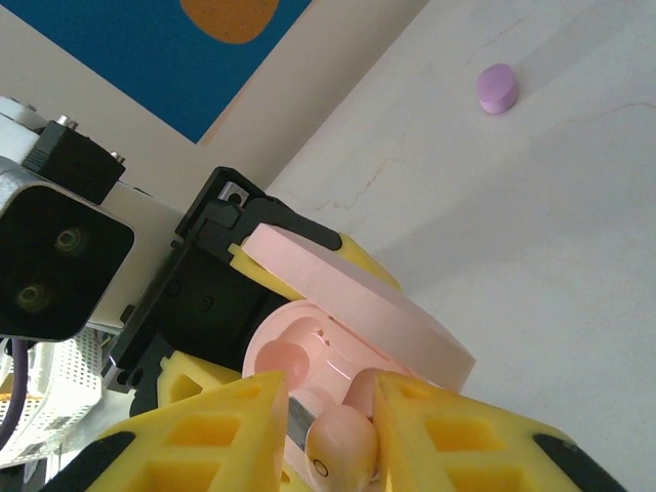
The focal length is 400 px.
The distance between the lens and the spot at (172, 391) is 13.2 centimetres.
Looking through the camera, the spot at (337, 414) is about 8.4 centimetres away.
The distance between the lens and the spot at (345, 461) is 7.8 centimetres.
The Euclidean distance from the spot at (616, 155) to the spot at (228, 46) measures 53.9 centimetres.
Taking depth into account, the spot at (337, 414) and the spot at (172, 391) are 7.3 centimetres apart.
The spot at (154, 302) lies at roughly 15.6 centimetres from the camera.
